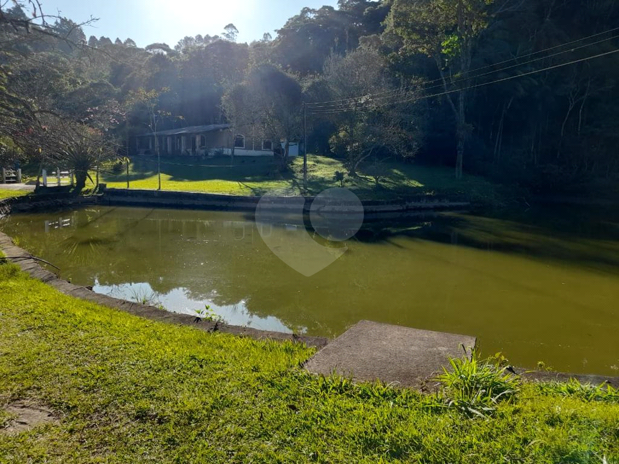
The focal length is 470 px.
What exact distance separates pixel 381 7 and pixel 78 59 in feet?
125

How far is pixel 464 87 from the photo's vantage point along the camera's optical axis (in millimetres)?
27547

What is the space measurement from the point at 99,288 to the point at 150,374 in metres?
5.80

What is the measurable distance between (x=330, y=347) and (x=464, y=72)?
26066 millimetres

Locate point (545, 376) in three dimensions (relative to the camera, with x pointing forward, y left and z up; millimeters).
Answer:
(4160, -2076, -1268)

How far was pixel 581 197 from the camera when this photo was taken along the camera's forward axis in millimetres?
29109

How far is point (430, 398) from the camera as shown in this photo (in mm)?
3441

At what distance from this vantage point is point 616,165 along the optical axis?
101ft

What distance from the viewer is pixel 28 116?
5562 mm

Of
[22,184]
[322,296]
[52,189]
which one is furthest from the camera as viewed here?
[22,184]

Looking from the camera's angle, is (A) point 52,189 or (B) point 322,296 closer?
(B) point 322,296

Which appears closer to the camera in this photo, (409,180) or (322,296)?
(322,296)

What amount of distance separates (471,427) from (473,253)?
10.8m

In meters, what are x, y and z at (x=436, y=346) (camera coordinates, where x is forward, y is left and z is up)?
(4.63, -1.25, -1.12)

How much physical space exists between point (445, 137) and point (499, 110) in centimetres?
408

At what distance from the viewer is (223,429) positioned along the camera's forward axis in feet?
10.0

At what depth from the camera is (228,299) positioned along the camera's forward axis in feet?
27.8

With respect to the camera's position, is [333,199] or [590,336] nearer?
[590,336]

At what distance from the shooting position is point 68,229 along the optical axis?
15.9 meters

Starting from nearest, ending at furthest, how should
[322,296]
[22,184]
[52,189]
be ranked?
[322,296]
[52,189]
[22,184]

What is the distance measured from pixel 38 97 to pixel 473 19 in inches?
1008

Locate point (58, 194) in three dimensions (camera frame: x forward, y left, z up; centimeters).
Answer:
(2191, 1163, 175)

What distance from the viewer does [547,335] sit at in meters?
7.08
